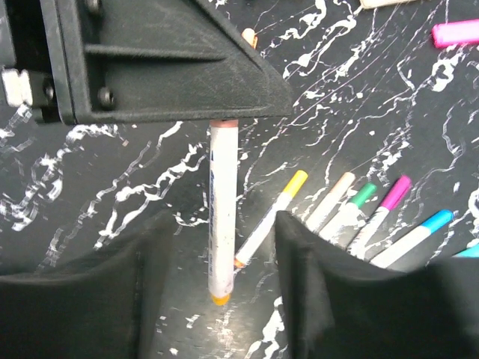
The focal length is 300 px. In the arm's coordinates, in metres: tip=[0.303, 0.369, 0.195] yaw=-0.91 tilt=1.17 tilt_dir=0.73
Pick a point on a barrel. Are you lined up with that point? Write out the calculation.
Barrel: at (222, 203)
Going straight down, the gripper lands at: (224, 215)
Gap right in the picture ≈ 0.002 m
Gap up in the picture ≈ 0.004 m
Picture right, in the arm's axes = (cos(yaw), sin(yaw)) = (cos(-0.91), sin(-0.91)) = (0.614, -0.790)
Picture up, in the arm's axes = (-sin(yaw), cos(yaw)) = (0.790, 0.614)
Move = gap right × picture right + gap up × picture up = 0.002 × (0.614, -0.790) + 0.004 × (0.790, 0.614) = (0.004, 0.001) m
Target = tip + move = (0.303, 0.369) + (0.004, 0.001) = (0.307, 0.370) m
Distance to move = √(0.004² + 0.001²) = 0.004 m
Lined up (within 0.02 m)? 0.004 < 0.02, so yes
